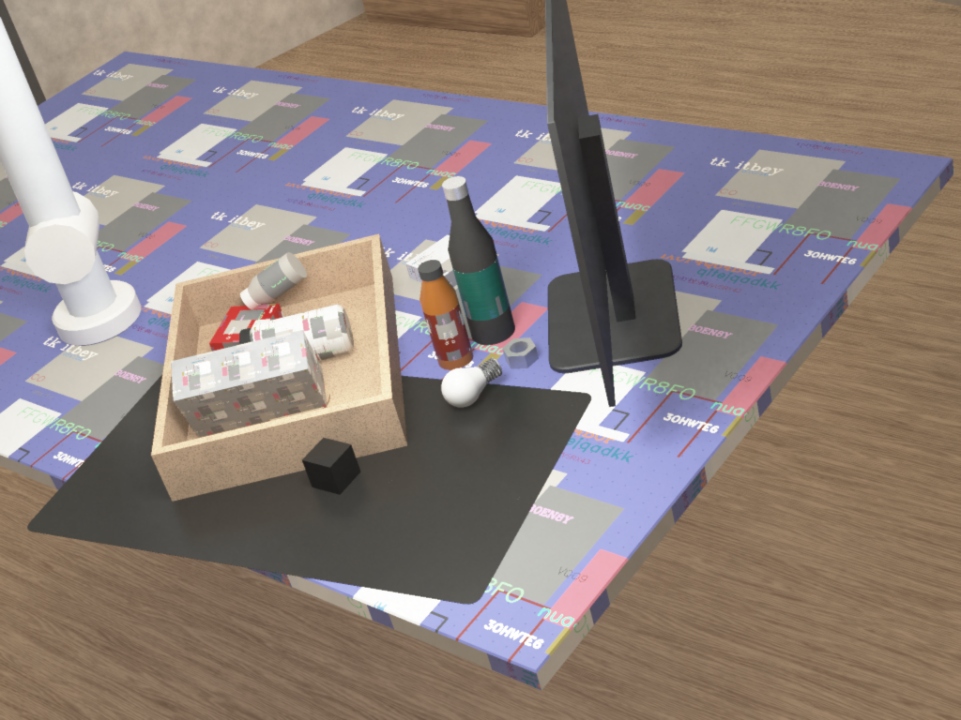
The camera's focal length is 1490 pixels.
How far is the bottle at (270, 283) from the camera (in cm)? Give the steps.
True span ≈ 9.8 cm
Endpoints: (244, 303), (299, 262)
Span in the image = √((299 - 244)² + (303 - 262)²) = 69 px
Depth = focal length · true span / span in the image = 1490 · 9.8 / 69 = 211.6 cm
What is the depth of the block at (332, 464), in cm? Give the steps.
True span ≈ 7.2 cm
Endpoints: (312, 487), (350, 444)
Span in the image = √((350 - 312)² + (487 - 444)²) = 57 px
Depth = focal length · true span / span in the image = 1490 · 7.2 / 57 = 188.2 cm
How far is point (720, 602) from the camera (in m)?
2.616
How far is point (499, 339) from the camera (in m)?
1.958
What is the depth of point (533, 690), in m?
2.547
